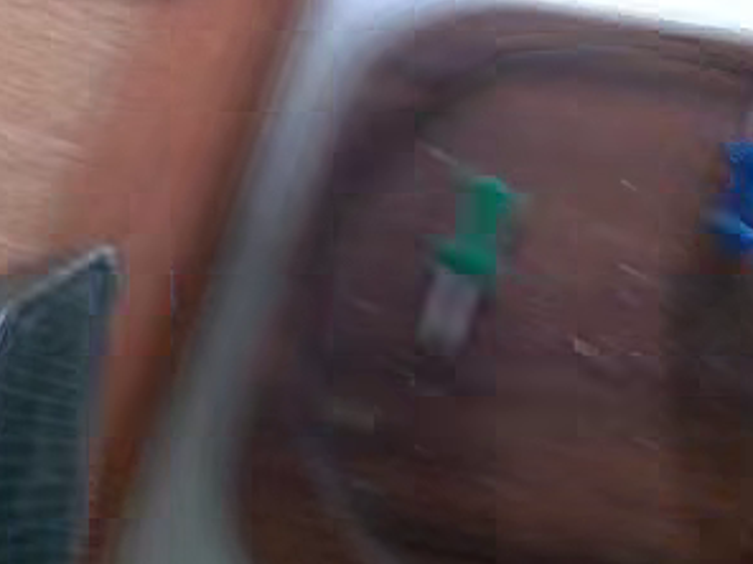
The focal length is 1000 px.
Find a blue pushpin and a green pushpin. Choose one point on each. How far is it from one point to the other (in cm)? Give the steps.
Blue pushpin: at (744, 219), depth ≈ 14.7 cm
Green pushpin: at (466, 260), depth ≈ 14.3 cm
Difference across the image ≈ 4.2 cm
Depth difference = 14.7 − 14.3 = 0.4 cm
Straight-line distance = √(difference across the image² + depth difference²) = √(4.2² + 0.4²) = 4.2 cm
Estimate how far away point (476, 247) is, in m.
0.144
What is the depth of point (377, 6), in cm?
18.0
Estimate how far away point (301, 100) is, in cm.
17.1
